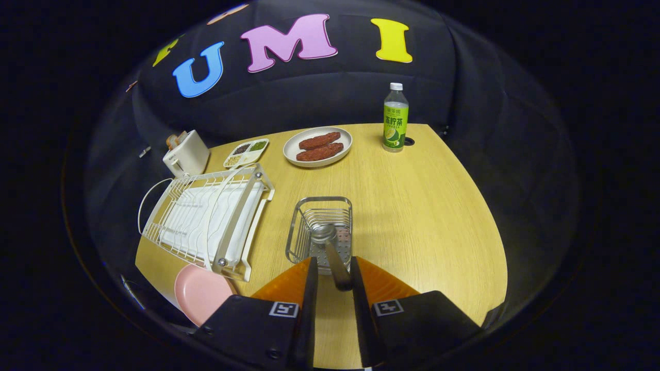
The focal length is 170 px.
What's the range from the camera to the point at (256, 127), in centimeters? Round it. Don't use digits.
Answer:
Sixty-three centimetres
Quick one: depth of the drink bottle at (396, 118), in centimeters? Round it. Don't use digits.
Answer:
Thirty-four centimetres
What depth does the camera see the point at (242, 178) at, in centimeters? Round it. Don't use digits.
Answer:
Forty-one centimetres
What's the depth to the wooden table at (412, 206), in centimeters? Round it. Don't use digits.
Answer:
Twenty-nine centimetres
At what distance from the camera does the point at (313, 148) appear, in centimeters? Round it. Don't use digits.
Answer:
Forty-six centimetres
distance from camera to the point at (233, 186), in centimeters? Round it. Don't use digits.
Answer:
Thirty-eight centimetres
